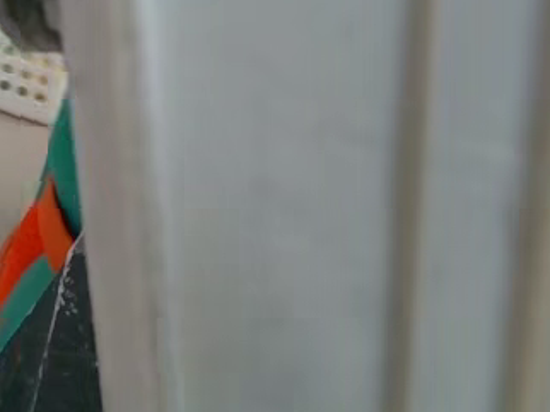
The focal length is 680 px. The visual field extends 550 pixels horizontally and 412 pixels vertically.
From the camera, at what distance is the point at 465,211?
0.061 meters

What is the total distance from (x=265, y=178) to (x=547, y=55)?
0.025 m

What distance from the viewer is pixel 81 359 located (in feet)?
0.212

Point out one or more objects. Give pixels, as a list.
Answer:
- white box [321, 199]

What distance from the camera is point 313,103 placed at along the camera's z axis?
0.184ft

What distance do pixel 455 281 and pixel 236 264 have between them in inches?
0.77

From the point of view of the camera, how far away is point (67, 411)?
6.1cm

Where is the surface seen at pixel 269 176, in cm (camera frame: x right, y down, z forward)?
(-0.1, -0.2, 5.7)

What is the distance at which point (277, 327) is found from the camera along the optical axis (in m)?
0.059

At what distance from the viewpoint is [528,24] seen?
57mm

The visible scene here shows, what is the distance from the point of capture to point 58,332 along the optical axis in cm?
6.7

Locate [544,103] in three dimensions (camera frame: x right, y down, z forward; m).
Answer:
(0.022, -0.009, 0.059)

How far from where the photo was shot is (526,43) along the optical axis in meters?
0.058
